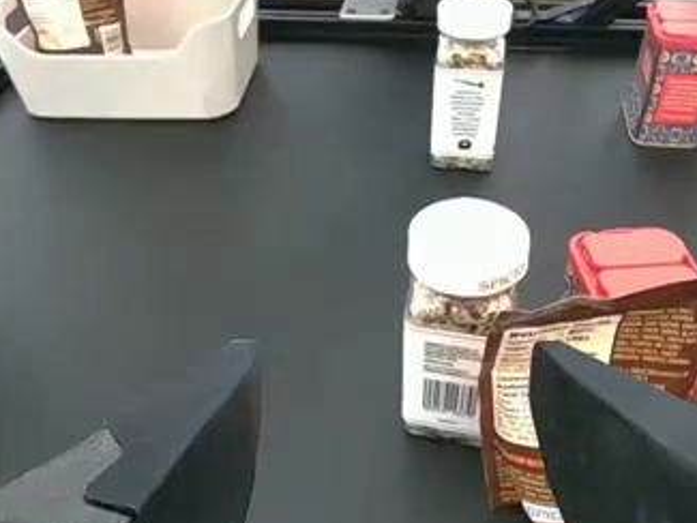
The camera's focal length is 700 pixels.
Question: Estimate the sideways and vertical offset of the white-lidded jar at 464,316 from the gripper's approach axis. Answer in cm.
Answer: Shift 4.0 centimetres to the right and 5.2 centimetres down.

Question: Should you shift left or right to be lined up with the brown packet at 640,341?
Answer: Right.

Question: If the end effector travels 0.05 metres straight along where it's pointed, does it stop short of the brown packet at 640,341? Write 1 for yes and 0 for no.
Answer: 1

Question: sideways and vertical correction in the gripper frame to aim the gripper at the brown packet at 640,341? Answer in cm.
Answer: In the gripper's own frame, pointing the fingers straight at the brown packet at 640,341 calls for a shift of 9.4 centimetres to the right and 4.9 centimetres down.

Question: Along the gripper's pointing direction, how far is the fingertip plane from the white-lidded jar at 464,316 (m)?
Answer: 0.141 metres.

